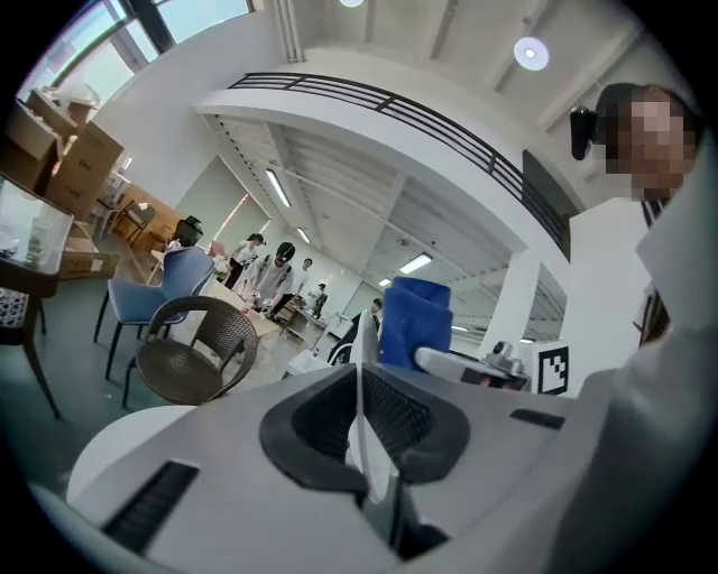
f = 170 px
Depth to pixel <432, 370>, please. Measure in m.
approx. 0.15 m
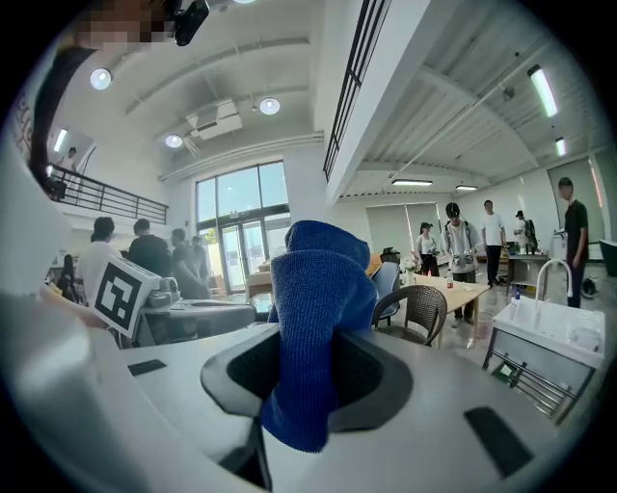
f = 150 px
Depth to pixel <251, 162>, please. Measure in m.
approx. 4.34 m
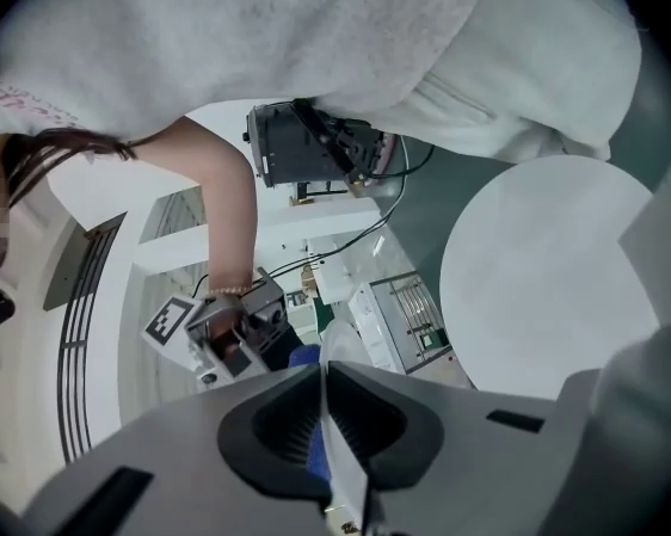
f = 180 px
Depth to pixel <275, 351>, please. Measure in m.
approx. 0.19 m
